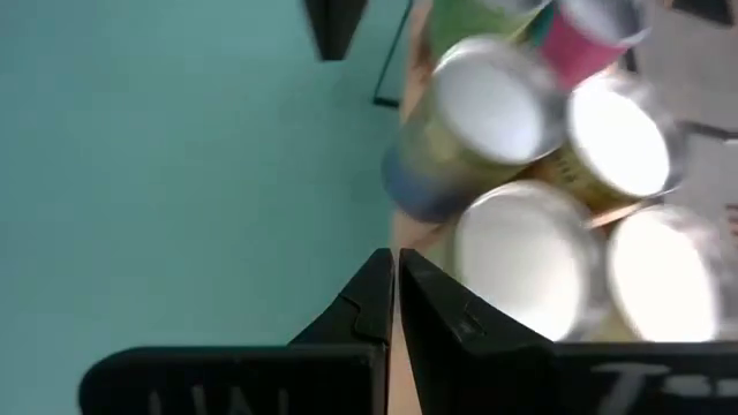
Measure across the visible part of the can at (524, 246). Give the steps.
True size ≈ 6.8 cm
Edge pixels: (466, 210), (606, 297)
Size in pixels = √((606 − 466)² + (297 − 210)²) = 165 px
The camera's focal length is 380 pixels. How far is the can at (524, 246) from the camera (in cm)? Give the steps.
Distance = focal length × true size / size in pixels = 380 × 6.8 / 165 = 15.7 cm
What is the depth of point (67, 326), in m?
0.313
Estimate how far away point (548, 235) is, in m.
0.157
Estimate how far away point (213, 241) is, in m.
0.360
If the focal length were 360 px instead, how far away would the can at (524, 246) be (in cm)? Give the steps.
Distance = focal length × true size / size in pixels = 360 × 6.8 / 165 = 14.8 cm
